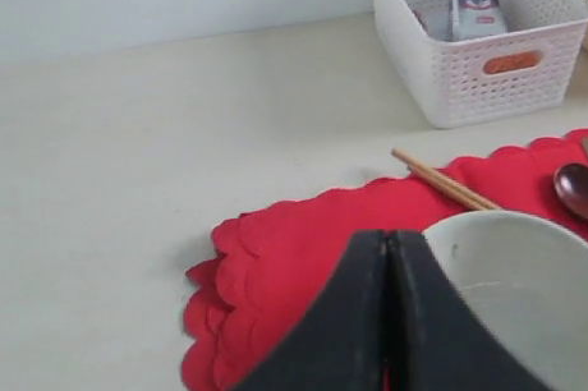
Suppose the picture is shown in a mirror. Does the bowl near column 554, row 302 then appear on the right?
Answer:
No.
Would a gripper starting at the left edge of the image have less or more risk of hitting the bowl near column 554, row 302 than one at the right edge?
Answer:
Less.
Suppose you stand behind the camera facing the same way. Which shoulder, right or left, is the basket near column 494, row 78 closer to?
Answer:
Right.
